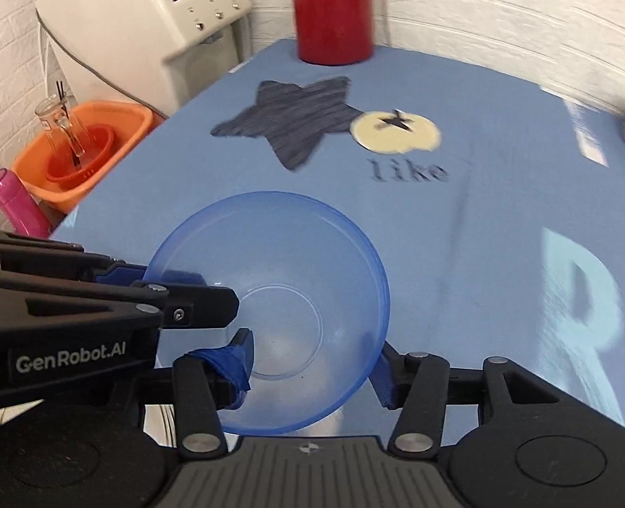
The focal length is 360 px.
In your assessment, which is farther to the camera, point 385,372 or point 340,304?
point 340,304

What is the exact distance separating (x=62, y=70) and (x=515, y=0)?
98.3 cm

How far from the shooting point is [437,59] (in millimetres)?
558

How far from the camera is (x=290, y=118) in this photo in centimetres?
44.8

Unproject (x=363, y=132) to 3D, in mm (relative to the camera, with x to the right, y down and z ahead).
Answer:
(62, -148, 420)

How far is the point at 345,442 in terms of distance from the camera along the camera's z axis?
0.057 m

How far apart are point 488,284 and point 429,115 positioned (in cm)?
26.0

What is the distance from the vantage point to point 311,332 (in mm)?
155

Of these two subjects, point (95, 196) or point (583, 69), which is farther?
point (583, 69)

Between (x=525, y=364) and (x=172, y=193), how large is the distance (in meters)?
0.382

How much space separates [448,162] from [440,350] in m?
0.222

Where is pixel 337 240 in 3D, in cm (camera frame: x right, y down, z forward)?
(1.0, -0.6, 14.9)

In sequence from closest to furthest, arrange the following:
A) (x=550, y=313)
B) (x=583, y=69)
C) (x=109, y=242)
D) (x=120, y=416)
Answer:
(x=120, y=416), (x=550, y=313), (x=109, y=242), (x=583, y=69)

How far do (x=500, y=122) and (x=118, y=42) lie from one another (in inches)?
26.64

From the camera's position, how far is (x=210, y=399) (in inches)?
2.80

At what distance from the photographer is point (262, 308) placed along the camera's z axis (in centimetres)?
16.2

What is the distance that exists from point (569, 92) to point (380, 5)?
383 mm

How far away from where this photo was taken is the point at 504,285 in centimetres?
28.0

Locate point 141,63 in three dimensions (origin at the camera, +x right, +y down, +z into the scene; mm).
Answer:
(-325, -360, 562)

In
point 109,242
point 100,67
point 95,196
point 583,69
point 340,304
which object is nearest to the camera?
point 340,304

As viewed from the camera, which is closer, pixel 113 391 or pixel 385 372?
pixel 113 391

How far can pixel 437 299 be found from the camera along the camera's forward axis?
0.278 m

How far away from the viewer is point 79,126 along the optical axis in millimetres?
615
